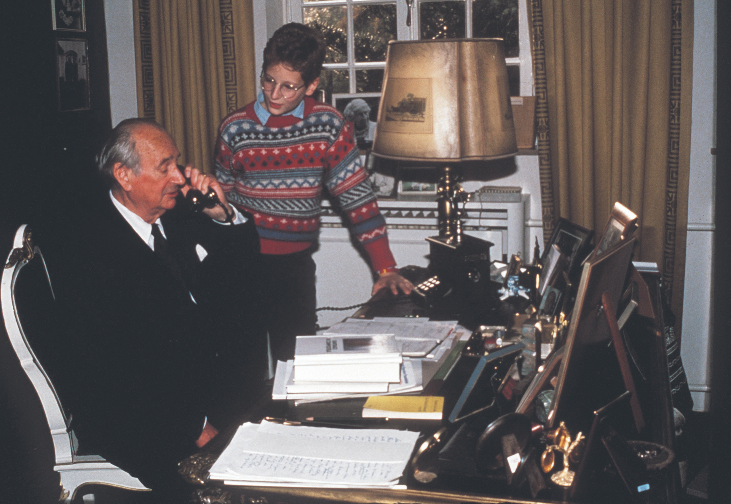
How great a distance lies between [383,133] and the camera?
2066 mm

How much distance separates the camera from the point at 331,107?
2510mm

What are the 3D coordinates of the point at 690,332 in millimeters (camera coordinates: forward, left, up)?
(3098, -1521, -376)

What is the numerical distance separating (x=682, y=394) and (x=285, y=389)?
1.69m

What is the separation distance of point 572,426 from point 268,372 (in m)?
1.57

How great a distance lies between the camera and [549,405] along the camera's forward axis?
1.19 m

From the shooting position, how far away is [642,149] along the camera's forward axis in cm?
285

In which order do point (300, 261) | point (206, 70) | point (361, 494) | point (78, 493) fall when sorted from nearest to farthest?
point (361, 494) → point (78, 493) → point (300, 261) → point (206, 70)

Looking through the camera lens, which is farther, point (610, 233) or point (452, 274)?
point (452, 274)

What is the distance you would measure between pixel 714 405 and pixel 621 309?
0.89 m

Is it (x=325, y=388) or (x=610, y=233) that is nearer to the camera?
(x=325, y=388)

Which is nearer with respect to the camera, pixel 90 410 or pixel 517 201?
pixel 90 410

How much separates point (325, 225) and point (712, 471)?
2.02m

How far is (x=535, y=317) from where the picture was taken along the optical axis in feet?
6.00

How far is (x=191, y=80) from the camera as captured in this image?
3.33 metres

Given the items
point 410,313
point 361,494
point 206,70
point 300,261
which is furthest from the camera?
point 206,70

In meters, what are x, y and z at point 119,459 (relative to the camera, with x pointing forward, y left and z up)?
(1.59, 0.59, -0.50)

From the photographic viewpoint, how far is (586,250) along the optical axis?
6.15 ft

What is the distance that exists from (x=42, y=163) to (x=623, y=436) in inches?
109

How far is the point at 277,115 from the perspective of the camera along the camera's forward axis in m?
2.44

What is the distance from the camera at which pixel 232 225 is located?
2.18 meters

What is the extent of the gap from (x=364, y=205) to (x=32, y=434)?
183 centimetres

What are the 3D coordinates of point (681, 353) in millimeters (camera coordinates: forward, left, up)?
(3129, -1495, -482)
